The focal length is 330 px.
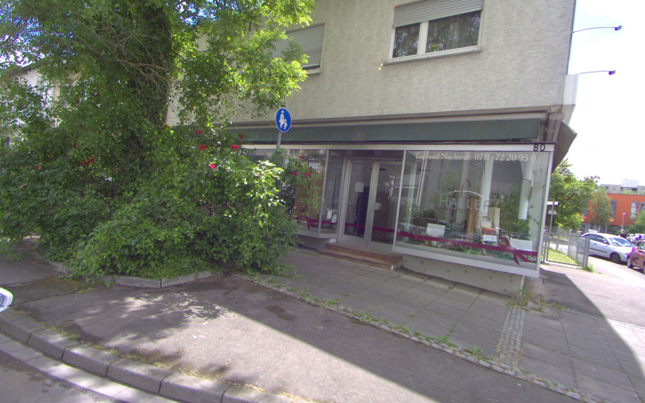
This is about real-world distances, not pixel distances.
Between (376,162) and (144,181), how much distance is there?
5.47 m

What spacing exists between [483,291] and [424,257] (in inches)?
49.9

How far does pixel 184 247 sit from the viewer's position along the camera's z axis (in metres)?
4.97

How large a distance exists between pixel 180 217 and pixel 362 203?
33.5 ft

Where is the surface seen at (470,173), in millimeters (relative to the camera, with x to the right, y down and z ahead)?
(5210, -1277, 11820)

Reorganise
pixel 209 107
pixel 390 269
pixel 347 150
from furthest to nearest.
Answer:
1. pixel 347 150
2. pixel 390 269
3. pixel 209 107

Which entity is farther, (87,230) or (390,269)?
(390,269)

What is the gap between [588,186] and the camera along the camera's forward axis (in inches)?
1258

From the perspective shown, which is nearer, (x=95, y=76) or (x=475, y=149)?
(x=95, y=76)

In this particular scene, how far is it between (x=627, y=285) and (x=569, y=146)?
22.0 ft

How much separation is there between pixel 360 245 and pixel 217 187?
4514mm

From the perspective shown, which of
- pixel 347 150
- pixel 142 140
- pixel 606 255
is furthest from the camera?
pixel 606 255

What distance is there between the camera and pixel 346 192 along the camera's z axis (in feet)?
29.9

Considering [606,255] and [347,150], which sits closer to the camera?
[347,150]

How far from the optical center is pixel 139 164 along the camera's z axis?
5761 mm

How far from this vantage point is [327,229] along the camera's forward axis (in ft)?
29.9

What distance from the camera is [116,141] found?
17.7 feet

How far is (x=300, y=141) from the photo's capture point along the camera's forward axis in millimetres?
8752

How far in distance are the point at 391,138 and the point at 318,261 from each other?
313cm

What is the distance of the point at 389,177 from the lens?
44.1ft

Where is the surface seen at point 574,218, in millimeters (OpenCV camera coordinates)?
(27780, 885, 36735)

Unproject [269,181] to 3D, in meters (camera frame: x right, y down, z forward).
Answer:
(-0.78, -0.40, 4.74)

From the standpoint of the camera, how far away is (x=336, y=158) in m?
9.31
